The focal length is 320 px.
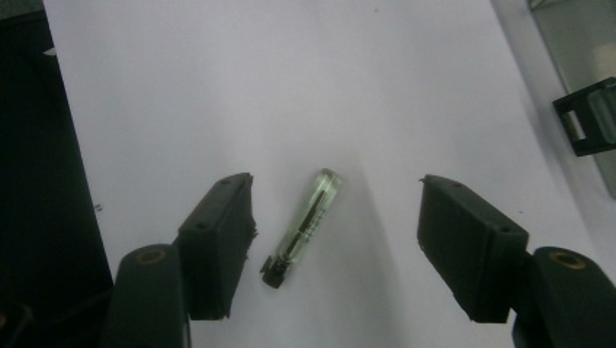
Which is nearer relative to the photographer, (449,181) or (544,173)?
(449,181)

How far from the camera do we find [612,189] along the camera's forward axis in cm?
13.8

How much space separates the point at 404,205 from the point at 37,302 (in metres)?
0.159

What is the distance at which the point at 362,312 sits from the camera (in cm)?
13.4

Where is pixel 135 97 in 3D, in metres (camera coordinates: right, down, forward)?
(-0.076, -0.034, 0.139)

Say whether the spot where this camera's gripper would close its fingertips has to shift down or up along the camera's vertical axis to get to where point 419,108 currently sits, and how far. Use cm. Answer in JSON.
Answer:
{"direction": "up", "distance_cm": 3.6}

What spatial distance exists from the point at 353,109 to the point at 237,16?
68 millimetres

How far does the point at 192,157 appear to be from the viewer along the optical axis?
137 mm

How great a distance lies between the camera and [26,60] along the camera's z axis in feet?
0.460

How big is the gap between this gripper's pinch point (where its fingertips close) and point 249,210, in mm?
30

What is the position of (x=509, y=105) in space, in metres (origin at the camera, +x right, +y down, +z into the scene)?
(0.093, -0.032, 0.144)

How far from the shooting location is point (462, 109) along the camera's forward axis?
0.143 m

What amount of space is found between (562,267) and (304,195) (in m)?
0.092

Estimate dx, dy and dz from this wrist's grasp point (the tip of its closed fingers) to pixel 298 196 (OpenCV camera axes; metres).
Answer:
(-0.013, 0.003, 0.025)

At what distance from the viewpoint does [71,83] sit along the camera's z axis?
0.455 feet

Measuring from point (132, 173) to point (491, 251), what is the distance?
5.32 inches

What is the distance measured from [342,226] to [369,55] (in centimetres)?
7.8

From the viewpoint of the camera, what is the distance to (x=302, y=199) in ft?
0.449

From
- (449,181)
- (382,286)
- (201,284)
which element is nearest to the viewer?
(201,284)

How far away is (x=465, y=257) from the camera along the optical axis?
76 mm

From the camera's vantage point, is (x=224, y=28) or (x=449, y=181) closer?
(x=449, y=181)

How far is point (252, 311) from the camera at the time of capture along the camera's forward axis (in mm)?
132

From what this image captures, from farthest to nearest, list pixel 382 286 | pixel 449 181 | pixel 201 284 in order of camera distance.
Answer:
pixel 382 286 → pixel 449 181 → pixel 201 284

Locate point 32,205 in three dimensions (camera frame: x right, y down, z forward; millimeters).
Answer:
(-117, 13, 133)

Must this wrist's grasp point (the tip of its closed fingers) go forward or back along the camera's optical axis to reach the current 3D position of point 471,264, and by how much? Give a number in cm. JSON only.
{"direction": "back", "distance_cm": 3.9}

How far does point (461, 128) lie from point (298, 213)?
0.083 m

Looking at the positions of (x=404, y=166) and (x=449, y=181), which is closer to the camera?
(x=449, y=181)
